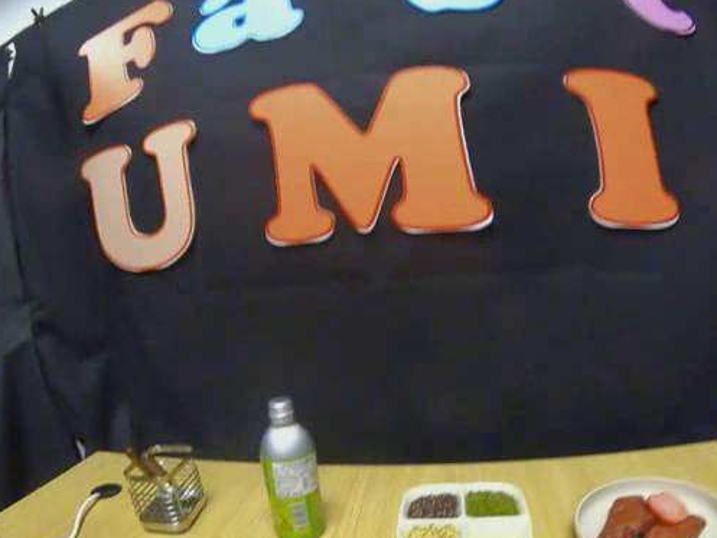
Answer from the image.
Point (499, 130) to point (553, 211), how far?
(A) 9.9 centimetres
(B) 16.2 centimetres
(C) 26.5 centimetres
B
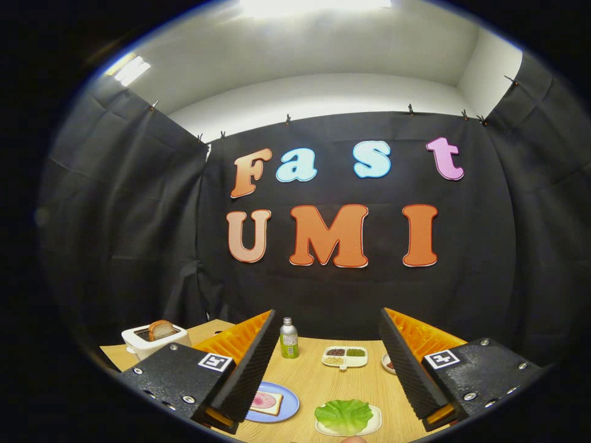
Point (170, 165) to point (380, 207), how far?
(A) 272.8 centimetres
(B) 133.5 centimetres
B
